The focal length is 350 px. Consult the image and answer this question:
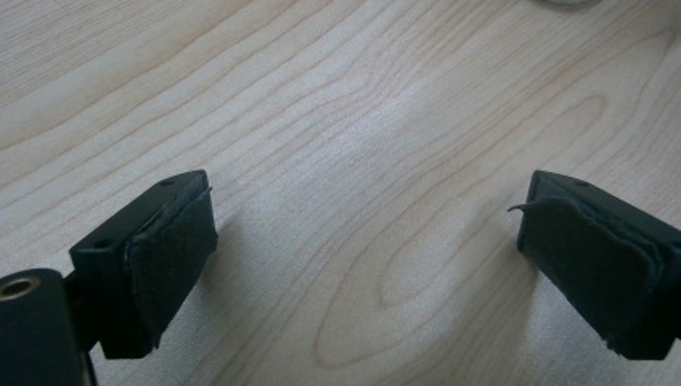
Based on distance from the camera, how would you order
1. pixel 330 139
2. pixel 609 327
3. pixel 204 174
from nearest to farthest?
1. pixel 609 327
2. pixel 204 174
3. pixel 330 139

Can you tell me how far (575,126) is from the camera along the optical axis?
0.386ft

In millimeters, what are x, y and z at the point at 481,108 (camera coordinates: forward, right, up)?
(120, 48, 29)

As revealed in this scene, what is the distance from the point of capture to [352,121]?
0.12 metres

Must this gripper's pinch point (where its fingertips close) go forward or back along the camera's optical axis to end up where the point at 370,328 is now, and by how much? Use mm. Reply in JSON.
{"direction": "back", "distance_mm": 20}

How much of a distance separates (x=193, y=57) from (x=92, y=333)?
0.10 meters

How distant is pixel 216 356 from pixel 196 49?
0.346ft

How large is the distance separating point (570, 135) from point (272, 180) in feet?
0.33

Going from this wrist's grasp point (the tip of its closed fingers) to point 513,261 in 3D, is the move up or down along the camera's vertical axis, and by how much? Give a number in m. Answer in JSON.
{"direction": "down", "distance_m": 0.018}

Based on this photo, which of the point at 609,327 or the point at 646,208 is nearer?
the point at 609,327

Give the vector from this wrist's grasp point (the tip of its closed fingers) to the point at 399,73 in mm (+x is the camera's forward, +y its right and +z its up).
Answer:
(14, 11, 45)

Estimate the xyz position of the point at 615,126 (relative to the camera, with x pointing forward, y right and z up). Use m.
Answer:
(0.118, 0.094, 0.023)

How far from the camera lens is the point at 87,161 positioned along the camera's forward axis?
0.360 feet

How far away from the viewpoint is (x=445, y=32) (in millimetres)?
134

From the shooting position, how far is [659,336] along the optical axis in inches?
2.32

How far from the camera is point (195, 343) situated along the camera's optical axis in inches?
3.54

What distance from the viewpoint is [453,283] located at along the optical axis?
0.318 feet

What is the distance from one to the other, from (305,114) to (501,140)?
0.216 feet

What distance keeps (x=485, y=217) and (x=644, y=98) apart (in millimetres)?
78

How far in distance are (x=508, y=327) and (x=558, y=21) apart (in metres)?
0.12

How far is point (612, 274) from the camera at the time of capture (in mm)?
63

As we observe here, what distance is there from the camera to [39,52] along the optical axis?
0.13 m

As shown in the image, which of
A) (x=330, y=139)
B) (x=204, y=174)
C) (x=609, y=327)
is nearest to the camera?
(x=609, y=327)

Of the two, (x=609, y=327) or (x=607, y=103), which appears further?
(x=607, y=103)

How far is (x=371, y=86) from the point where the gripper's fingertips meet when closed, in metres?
0.04

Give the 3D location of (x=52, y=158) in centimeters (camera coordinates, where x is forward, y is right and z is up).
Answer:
(11.0, -9.2, 1.1)

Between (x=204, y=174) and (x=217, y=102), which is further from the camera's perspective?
(x=217, y=102)
